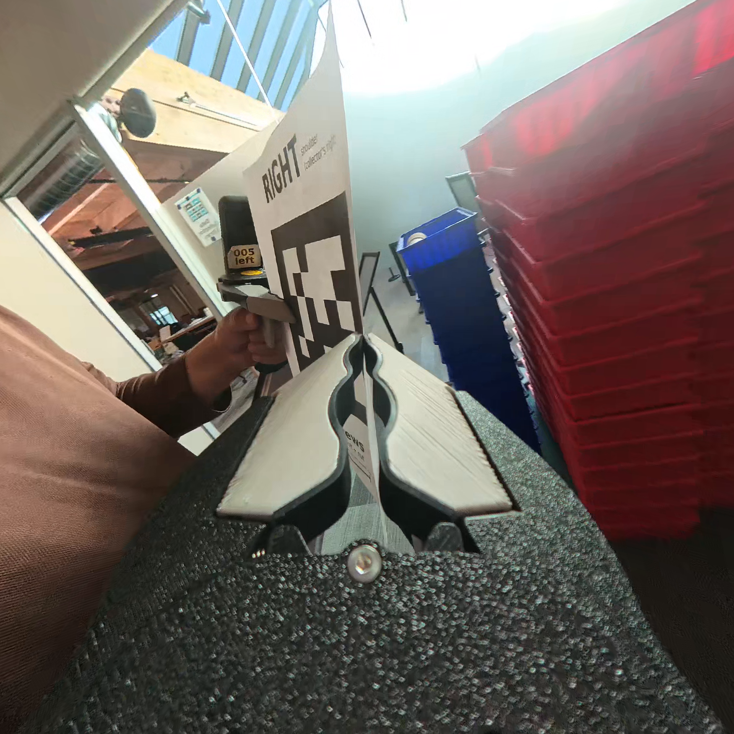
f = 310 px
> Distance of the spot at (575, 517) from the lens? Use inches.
2.5 in
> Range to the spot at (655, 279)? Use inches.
24.4 in
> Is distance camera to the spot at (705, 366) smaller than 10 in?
no
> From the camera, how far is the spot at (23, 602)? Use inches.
7.3 in
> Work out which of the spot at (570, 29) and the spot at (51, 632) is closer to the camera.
the spot at (51, 632)
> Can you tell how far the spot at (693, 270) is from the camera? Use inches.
24.8 in
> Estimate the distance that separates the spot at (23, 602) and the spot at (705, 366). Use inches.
47.7 in
